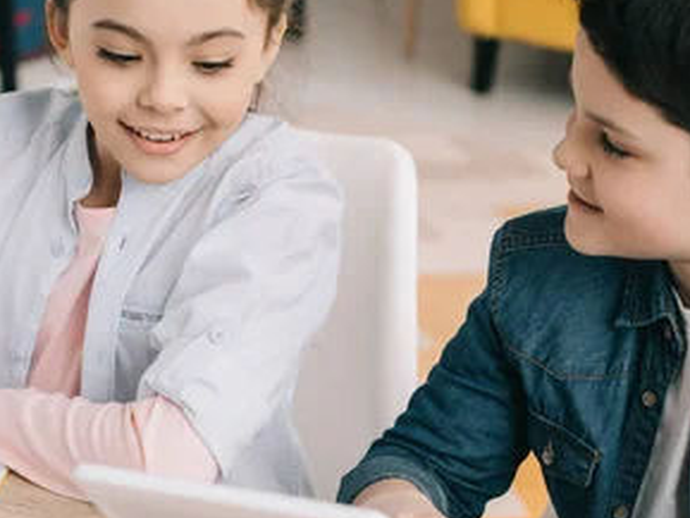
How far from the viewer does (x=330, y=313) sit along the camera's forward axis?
1500mm

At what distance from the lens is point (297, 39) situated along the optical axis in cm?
157

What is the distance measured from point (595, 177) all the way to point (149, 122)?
15.4 inches

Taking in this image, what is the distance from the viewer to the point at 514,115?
3.83 meters

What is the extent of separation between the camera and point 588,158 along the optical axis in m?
1.13

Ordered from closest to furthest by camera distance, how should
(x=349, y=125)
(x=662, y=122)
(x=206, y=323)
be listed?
1. (x=662, y=122)
2. (x=206, y=323)
3. (x=349, y=125)

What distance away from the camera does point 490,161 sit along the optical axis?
139 inches

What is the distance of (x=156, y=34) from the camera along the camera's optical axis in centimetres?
128

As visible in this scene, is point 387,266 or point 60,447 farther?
point 387,266

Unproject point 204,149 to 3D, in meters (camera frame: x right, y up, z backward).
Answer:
(-0.12, 0.10, -1.38)

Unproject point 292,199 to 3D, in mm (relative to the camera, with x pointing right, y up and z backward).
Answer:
(-46, 52, -1373)

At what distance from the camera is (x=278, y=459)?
1430 millimetres

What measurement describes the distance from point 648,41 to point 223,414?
0.44m

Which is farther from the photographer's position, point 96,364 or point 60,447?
point 96,364

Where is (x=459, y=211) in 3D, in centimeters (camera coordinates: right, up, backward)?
(24, 10, -327)

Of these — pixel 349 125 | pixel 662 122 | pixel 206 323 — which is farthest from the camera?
pixel 349 125

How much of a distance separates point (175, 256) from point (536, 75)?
2.86 meters

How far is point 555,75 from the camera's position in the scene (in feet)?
13.6

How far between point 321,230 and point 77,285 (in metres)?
0.23

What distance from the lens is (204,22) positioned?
1.29 m

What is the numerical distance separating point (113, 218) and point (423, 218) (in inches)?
73.5

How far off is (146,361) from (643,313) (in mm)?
448

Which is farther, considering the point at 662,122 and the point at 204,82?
the point at 204,82
